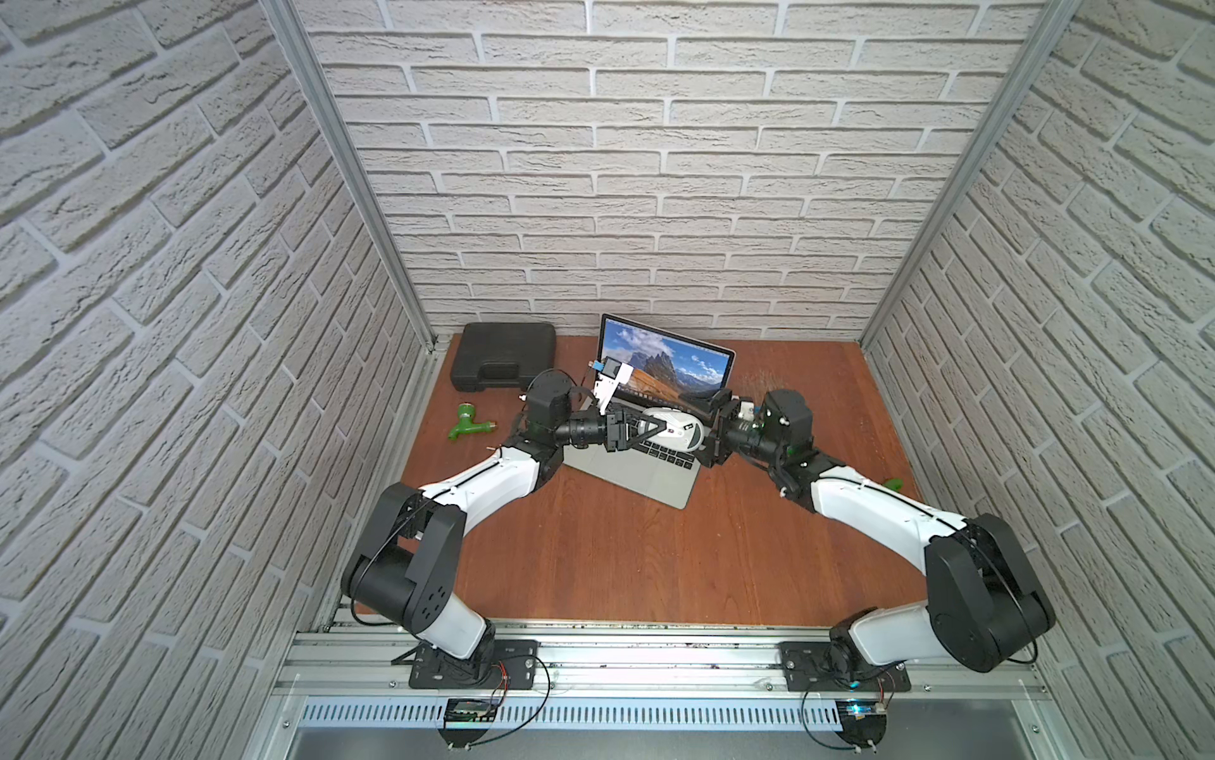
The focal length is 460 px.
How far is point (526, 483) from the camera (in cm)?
63.0
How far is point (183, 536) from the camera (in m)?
0.572
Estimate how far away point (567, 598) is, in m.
0.832
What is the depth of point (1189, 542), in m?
0.546
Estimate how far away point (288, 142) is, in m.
0.744
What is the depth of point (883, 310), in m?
1.155
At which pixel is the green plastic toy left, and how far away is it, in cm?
(467, 424), 104.3 cm
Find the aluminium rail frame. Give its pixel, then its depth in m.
(647, 677), 0.752 m
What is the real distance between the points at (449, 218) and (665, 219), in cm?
47.0
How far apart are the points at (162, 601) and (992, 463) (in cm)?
126.5
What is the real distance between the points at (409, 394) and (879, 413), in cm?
115.7
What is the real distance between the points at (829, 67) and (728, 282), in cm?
46.2
